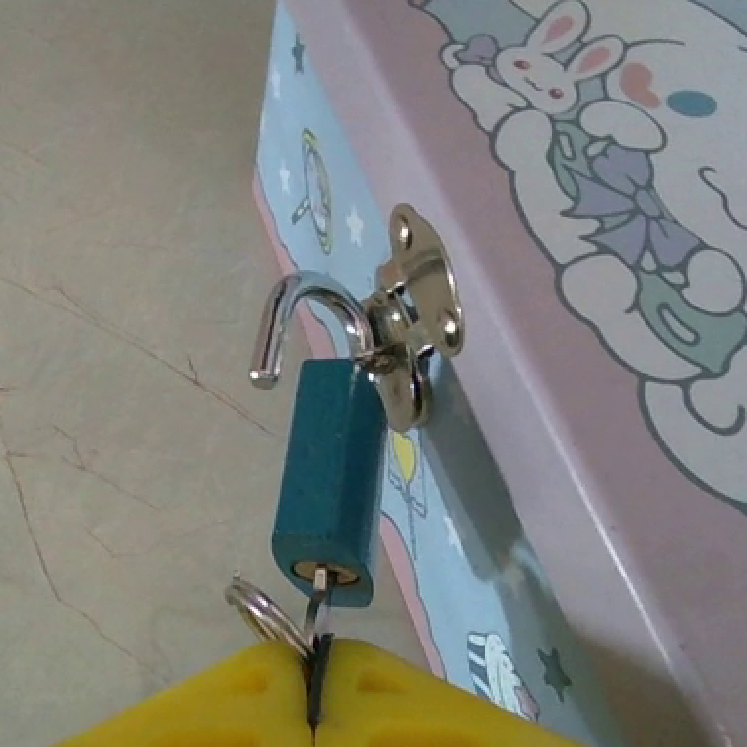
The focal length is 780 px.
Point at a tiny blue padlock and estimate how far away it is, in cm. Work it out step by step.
Location: (334, 481)
Edge pixels: (322, 567), (340, 359)
Span in pixels = sqrt((340 - 322)^2 + (567 - 359)^2) = 209 px
True span ≈ 2.7 cm
Depth = focal length * true span / span in pixels = 780 * 2.7 / 209 = 10.1 cm
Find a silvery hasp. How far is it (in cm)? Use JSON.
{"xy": [414, 314], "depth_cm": 10.4}
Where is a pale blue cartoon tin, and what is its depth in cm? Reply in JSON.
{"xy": [667, 213], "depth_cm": 10.0}
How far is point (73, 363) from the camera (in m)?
0.161
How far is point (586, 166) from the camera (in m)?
0.101
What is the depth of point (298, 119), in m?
0.148
